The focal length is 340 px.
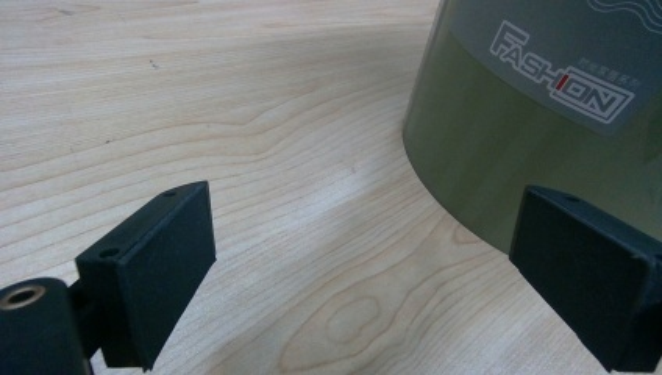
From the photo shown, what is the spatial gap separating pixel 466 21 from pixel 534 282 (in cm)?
9.9

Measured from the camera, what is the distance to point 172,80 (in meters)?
0.20

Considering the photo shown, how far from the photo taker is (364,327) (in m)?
0.13

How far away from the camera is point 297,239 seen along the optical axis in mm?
146

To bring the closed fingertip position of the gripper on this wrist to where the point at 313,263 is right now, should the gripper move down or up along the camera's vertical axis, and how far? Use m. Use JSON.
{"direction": "down", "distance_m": 0.025}

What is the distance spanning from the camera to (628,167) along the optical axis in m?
0.11

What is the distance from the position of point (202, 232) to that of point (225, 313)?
44 millimetres

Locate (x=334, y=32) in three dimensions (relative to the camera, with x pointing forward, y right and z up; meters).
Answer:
(0.288, 0.005, 0.132)

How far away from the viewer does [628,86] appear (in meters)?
0.10

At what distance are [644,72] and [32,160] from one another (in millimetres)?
226

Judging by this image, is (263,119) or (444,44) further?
(263,119)

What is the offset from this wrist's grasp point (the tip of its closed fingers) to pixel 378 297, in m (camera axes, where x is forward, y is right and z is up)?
(0.022, 0.009, -0.037)

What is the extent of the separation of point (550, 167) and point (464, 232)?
5.3cm

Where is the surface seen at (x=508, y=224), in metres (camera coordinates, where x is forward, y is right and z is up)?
(0.151, 0.080, -0.017)

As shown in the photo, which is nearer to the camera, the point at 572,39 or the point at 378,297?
the point at 572,39

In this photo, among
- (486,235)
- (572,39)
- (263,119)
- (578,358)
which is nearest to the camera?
(572,39)

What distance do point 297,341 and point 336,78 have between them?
0.581ft

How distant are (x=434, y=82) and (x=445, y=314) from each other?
0.337ft

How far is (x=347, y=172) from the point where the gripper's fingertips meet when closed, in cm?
6.8

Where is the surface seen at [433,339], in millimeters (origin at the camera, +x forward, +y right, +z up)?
(127, 39, -58)

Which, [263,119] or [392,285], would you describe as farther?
[263,119]

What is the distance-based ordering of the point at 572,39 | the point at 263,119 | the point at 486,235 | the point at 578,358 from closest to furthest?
the point at 572,39 → the point at 578,358 → the point at 486,235 → the point at 263,119

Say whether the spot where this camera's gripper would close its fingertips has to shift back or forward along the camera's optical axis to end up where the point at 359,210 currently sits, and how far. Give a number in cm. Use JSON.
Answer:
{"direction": "forward", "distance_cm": 5.0}

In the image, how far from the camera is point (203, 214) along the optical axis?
9.1 centimetres

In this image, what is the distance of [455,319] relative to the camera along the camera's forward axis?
0.441ft

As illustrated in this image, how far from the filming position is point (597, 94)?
103 mm

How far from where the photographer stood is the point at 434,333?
129 mm
